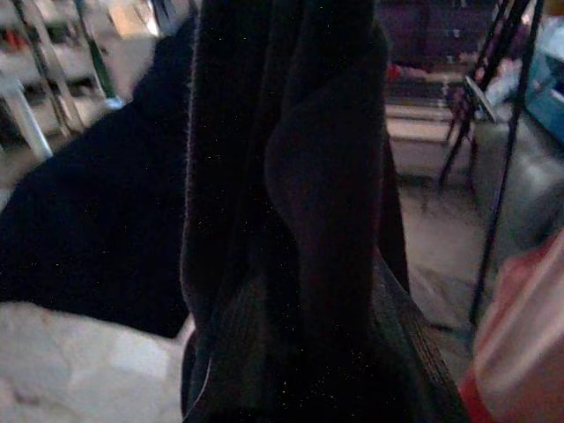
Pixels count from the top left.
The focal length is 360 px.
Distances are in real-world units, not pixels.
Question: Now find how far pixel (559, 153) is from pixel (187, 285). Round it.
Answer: 107 centimetres

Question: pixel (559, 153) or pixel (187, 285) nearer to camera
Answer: pixel (187, 285)

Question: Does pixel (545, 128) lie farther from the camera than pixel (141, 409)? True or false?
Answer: true

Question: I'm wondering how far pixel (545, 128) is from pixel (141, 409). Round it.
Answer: 131 centimetres

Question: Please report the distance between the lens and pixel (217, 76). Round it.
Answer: 8 centimetres

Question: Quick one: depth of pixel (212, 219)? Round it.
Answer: 9 centimetres

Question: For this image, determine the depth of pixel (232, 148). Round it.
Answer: 8 centimetres

